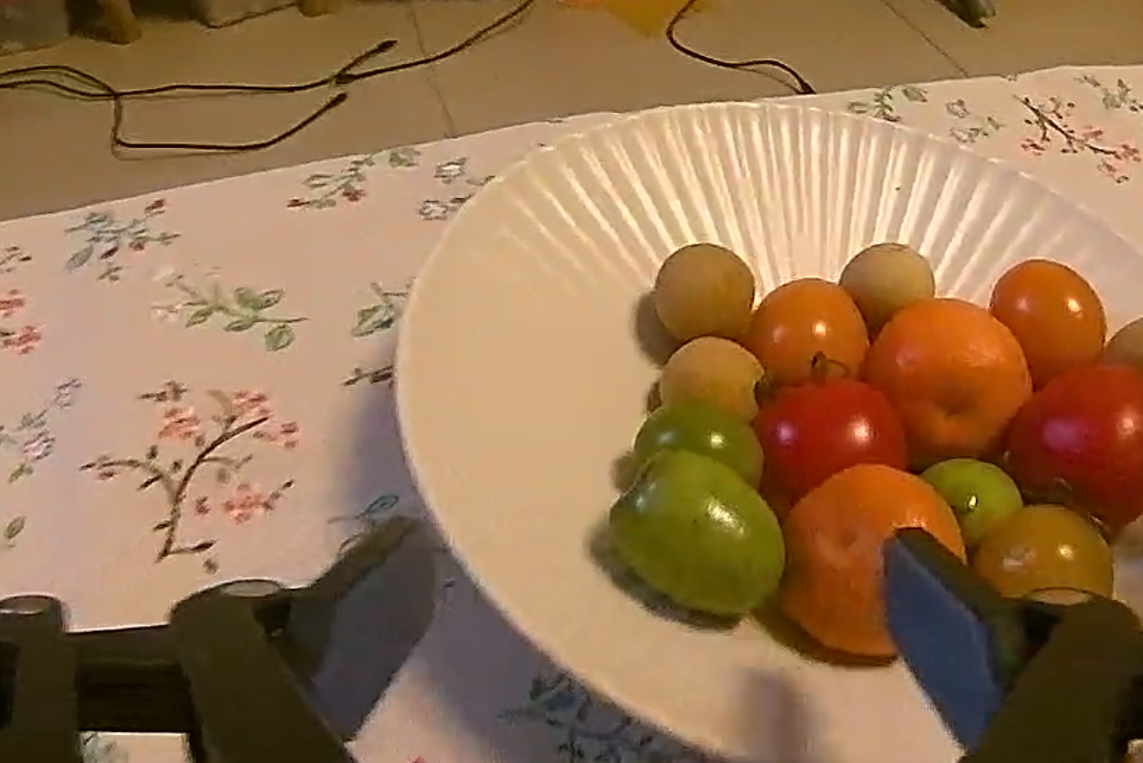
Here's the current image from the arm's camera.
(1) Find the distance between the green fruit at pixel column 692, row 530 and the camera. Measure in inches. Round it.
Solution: Around 7 inches.
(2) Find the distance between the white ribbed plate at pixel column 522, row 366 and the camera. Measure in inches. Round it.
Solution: Around 9 inches.
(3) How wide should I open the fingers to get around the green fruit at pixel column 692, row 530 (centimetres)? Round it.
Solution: The green fruit at pixel column 692, row 530: about 3 centimetres.
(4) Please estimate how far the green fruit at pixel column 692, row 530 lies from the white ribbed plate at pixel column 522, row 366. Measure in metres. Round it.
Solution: About 0.07 metres, straight-line.
